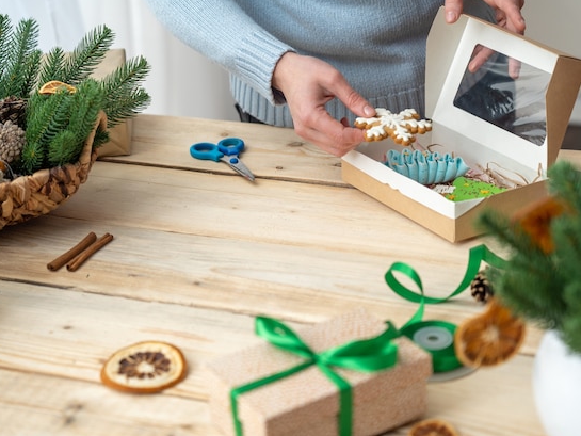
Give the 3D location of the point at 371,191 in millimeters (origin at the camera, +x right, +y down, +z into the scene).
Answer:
(116, -38, 1184)

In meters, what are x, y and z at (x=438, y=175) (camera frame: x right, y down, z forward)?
(0.22, -0.06, 1.22)

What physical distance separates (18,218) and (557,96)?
28.3 inches

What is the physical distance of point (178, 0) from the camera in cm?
142

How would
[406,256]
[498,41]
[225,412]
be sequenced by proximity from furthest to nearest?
[498,41] → [406,256] → [225,412]

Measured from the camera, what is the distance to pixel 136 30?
2.09 m

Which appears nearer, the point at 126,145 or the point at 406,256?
the point at 406,256

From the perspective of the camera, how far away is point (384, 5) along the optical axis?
1.49 meters

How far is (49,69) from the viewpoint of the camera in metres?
1.20

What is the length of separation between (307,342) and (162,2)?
883mm

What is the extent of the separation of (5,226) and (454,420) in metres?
0.67

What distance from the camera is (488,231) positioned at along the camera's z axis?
0.64m

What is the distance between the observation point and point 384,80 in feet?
5.08

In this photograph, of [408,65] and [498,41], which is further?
[408,65]

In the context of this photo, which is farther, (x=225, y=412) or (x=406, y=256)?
(x=406, y=256)

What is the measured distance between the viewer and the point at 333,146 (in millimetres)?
1264

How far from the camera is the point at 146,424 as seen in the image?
75 centimetres

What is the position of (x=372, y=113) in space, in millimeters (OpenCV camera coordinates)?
(122, -155, 1231)

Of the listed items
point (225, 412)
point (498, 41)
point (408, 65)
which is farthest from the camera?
point (408, 65)

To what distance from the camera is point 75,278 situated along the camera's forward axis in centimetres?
100

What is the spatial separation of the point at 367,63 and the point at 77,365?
92 centimetres

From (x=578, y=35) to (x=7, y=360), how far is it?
2254 millimetres

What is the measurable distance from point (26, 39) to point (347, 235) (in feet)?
1.82
